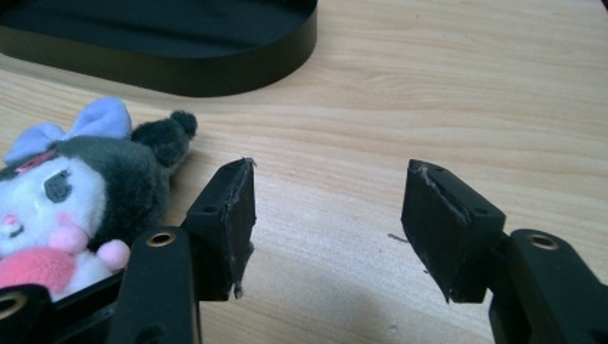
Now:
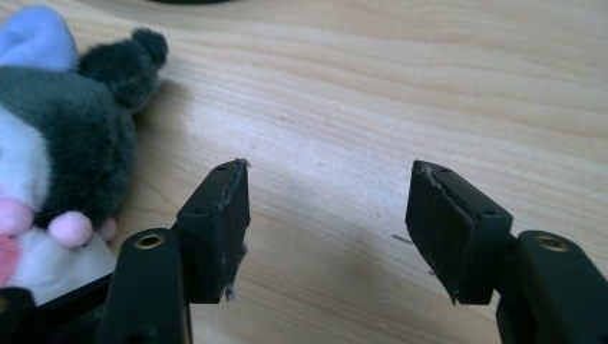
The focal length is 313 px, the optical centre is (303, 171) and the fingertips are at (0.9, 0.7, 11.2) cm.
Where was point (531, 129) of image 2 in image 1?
[511, 171]
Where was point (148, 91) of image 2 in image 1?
[181, 153]
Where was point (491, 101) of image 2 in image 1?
[470, 150]
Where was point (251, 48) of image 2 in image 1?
[263, 123]
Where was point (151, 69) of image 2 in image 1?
[184, 138]
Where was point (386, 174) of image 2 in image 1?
[383, 214]
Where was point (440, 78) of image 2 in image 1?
[423, 135]
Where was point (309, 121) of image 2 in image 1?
[312, 175]
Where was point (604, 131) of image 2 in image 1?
[579, 168]
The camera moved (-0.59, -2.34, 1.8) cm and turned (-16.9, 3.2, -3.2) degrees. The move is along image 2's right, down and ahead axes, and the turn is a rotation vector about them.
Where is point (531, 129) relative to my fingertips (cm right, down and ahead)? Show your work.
Same point in image 1: (511, 171)
Lens distortion: small
Corrected for the turn = (511, 171) rotated by (16.9, -3.2, 3.2) degrees = (496, 89)
Shift in y = 89 - 129 = -40 px
Pixels from centre = 89 - 171 = -82 px
Depth = (focal length * move down - pixels from centre * move ahead) / shift = (313 * (-2.34) - (-82) * 1.8) / (-40) = (-732.42 - (-147.6)) / (-40) = -584.82 / (-40) = 14.6 cm
Right of the camera: about 10.8 cm
Down from the camera: about -2.0 cm
From the fingertips = (right, down, depth) - fingertips = (10.8, -2.0, 14.6) - (0.9, 0.7, 11.2) = (9.9, -2.7, 3.4) cm
Between the fingers? no
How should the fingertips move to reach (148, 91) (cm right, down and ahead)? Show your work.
Same point in image 1: (181, 153)
Lens distortion: small
Corrected for the turn = (181, 153) rotated by (16.9, -3.2, 3.2) degrees = (155, 46)
Shift in y = 46 - 91 = -45 px
Pixels from centre = 46 - 171 = -125 px
Depth = (focal length * move down - pixels from centre * move ahead) / shift = (313 * (-2.34) - (-125) * 1.8) / (-45) = (-732.42 - (-225)) / (-45) = -507.42 / (-45) = 11.3 cm
Right of the camera = (x - centre x) * depth / focal length = (148 - 303) * 11.3 / 313 = -5.6 cm
Down from the camera = (y - centre y) * depth / focal length = (91 - 171) * 11.3 / 313 = -2.9 cm
From the fingertips = (right, down, depth) - fingertips = (-5.6, -2.9, 11.3) - (0.9, 0.7, 11.2) = (-6.5, -3.6, 0.1) cm
Between the fingers? no
